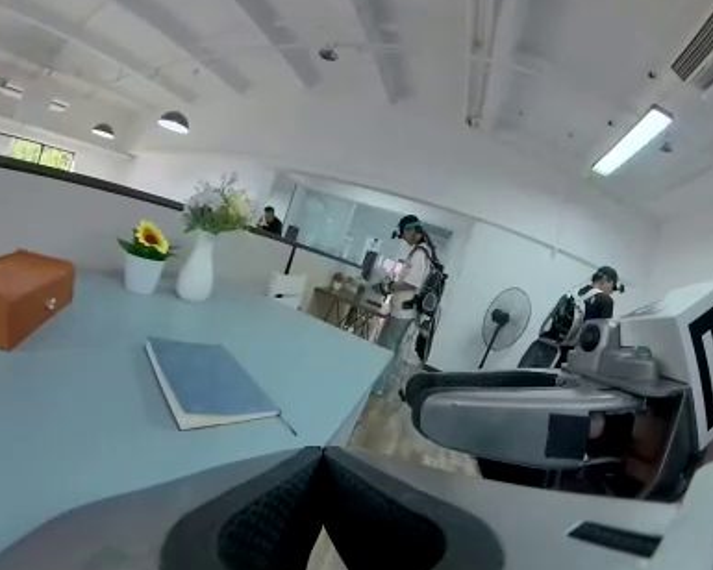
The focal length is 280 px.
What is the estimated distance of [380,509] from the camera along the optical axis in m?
0.066

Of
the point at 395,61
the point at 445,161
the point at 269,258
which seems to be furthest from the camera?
the point at 445,161

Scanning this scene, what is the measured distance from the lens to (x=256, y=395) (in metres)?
0.376

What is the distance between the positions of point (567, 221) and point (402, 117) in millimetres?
2606

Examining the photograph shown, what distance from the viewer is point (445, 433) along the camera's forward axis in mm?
117

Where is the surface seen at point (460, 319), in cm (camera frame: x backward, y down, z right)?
(-356.1, 42.8, 134.8)

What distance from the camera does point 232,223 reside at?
2.352ft

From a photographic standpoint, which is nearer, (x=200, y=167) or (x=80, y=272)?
(x=80, y=272)

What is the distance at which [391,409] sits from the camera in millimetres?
2200

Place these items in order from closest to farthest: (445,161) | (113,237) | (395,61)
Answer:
(113,237), (395,61), (445,161)

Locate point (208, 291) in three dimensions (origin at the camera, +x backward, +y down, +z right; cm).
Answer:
(-72.3, 1.3, -41.8)

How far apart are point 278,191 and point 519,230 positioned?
3673 mm

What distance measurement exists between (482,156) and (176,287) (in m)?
3.984

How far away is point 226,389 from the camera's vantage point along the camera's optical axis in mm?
353

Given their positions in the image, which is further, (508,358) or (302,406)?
(508,358)

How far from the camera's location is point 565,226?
3248mm

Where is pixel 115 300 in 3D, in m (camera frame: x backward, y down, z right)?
(-0.481, 0.025, -0.526)

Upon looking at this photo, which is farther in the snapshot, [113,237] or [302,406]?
[113,237]

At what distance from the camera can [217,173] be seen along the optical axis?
176.15 inches

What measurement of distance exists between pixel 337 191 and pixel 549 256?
3.157 metres

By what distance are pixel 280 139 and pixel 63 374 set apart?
4789 millimetres

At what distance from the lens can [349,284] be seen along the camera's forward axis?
2692 millimetres

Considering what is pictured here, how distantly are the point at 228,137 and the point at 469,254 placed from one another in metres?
4.431
